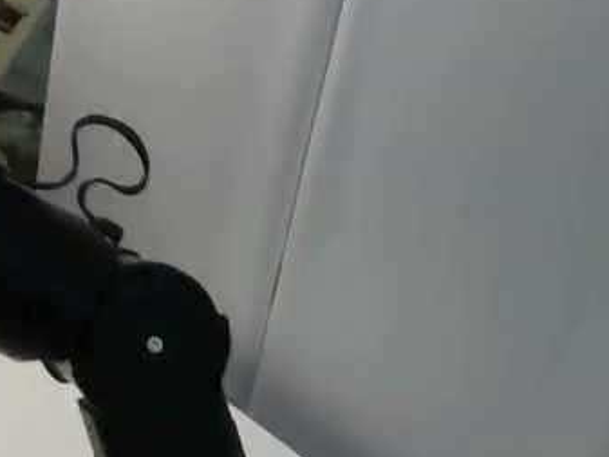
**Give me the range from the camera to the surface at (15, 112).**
2.143 m

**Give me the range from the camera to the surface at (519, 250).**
0.865 m

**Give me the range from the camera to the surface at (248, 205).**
1.084 m

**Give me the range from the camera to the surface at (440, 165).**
0.913 m

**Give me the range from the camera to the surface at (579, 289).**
0.829 m

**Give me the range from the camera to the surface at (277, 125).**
1.044 m

